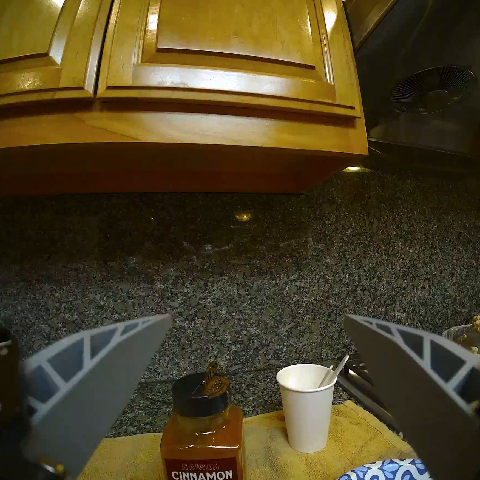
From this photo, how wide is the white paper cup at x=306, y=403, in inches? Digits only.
2.7

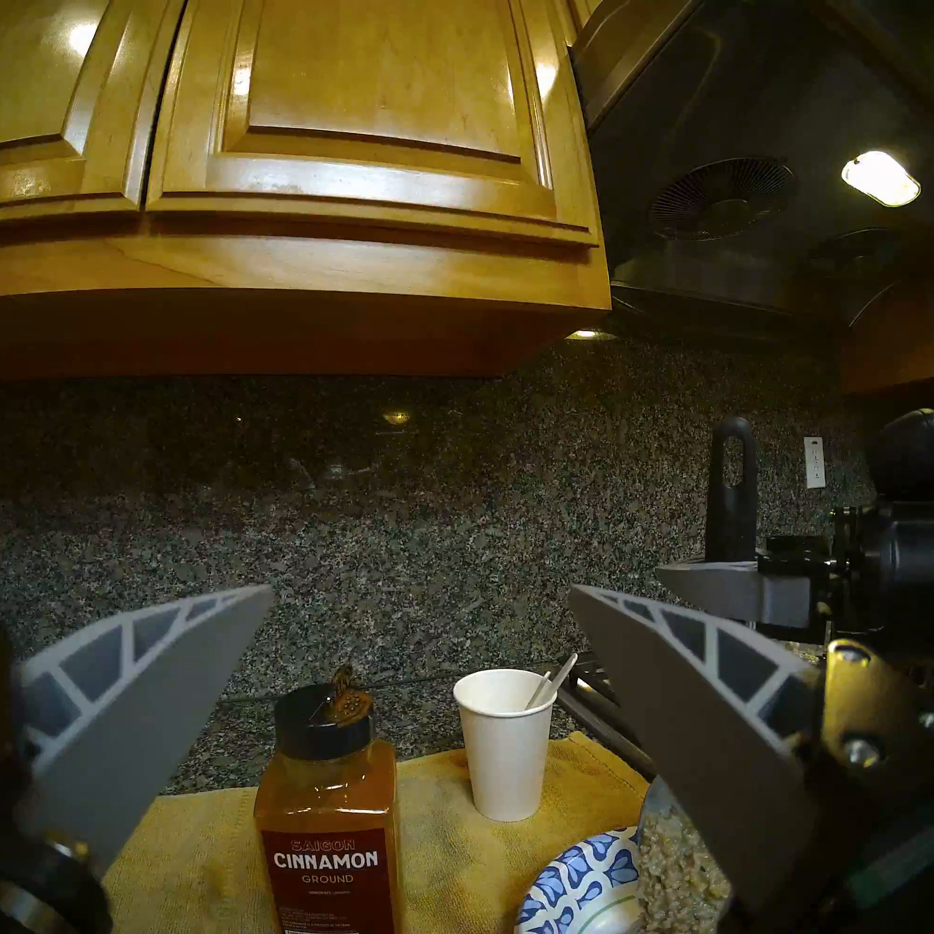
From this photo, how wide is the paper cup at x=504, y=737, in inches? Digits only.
2.7

